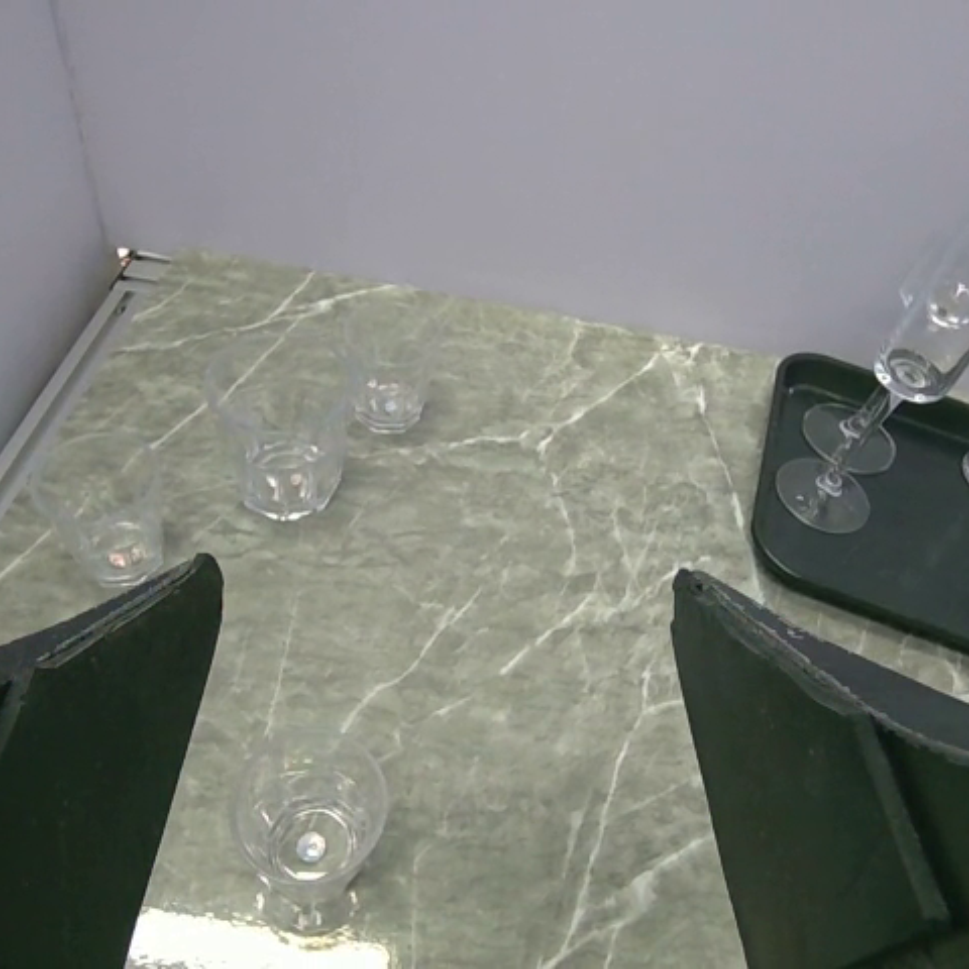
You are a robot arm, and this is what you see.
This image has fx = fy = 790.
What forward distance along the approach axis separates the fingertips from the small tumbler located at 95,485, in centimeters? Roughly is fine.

Still 23 cm.

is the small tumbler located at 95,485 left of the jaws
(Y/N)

Y

